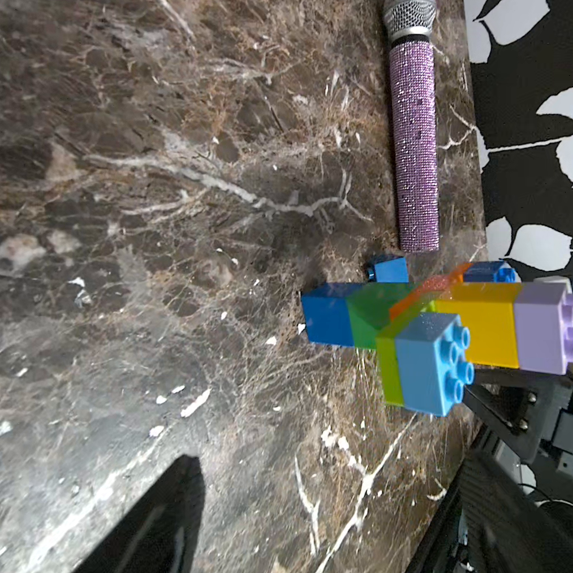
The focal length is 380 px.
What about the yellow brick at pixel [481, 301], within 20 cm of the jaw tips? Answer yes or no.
yes
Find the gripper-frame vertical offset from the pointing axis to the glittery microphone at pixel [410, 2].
up 12.2 cm
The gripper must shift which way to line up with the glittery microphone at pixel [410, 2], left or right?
right
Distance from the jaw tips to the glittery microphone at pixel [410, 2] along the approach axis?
33.9 cm
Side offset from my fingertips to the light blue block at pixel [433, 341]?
right 4.4 cm
